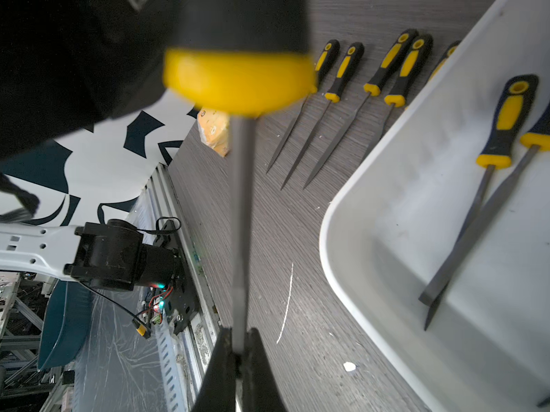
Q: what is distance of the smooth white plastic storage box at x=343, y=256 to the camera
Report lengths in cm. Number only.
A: 18.1
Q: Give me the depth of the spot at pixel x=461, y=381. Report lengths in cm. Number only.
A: 15.0
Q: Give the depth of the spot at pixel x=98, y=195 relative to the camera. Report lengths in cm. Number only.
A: 55.2
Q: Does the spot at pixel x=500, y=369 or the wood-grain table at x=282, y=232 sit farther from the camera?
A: wood-grain table at x=282, y=232
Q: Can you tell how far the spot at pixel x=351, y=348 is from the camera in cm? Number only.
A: 20.2
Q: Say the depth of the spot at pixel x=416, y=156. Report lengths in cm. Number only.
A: 18.6
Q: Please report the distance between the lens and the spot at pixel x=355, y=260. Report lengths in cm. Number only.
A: 19.1
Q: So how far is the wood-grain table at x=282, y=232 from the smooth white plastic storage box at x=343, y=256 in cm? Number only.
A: 10.9
